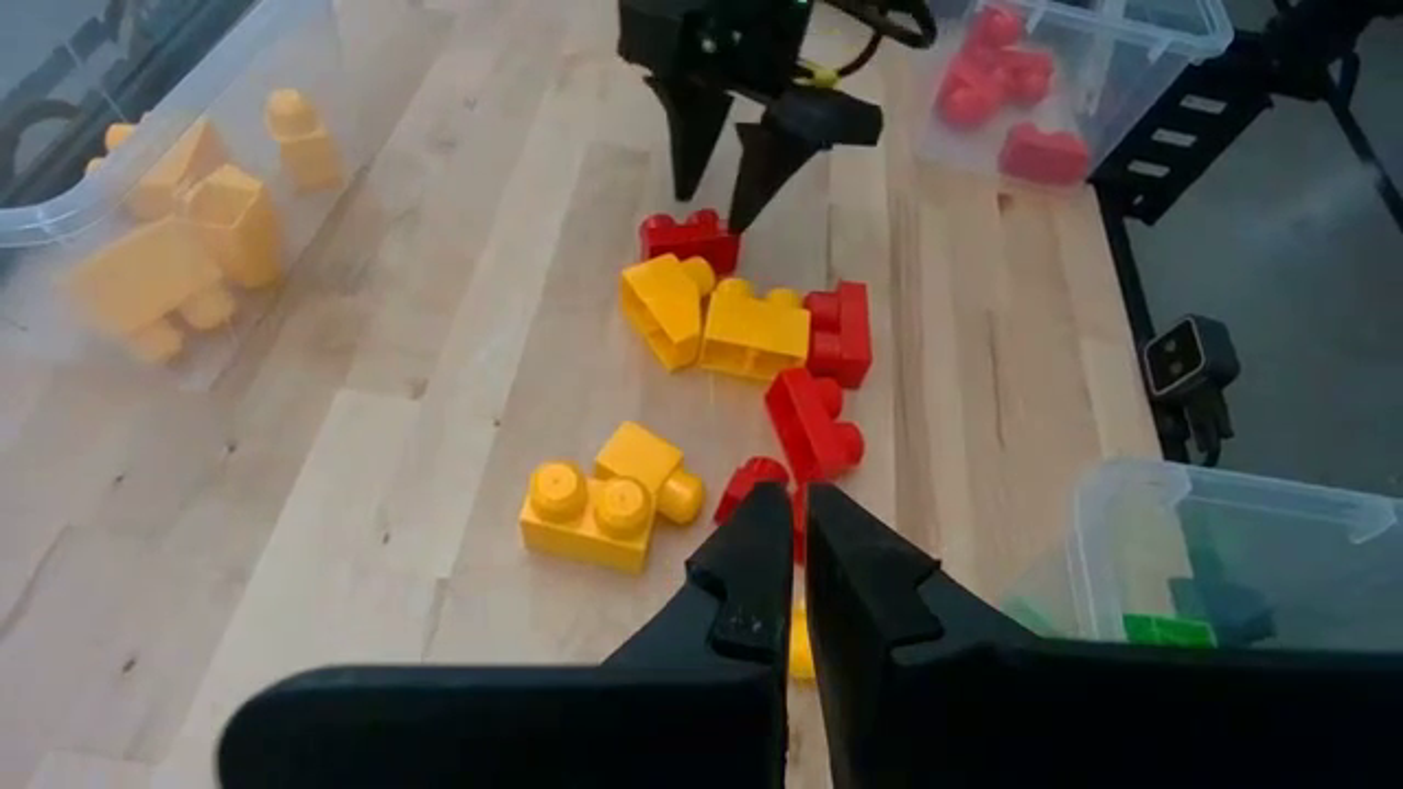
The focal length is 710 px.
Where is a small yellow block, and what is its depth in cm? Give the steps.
Location: (757, 329)
Edge pixels: (706, 321), (807, 341)
Apparent size = √((807 - 706)² + (341 - 321)²) = 103 px
True size ≈ 6.3 cm
Depth = focal length · true size / apparent size = 710 · 6.3 / 103 = 43.4 cm
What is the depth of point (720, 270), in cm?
48.7
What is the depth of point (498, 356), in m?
0.433
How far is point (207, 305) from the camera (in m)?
0.392
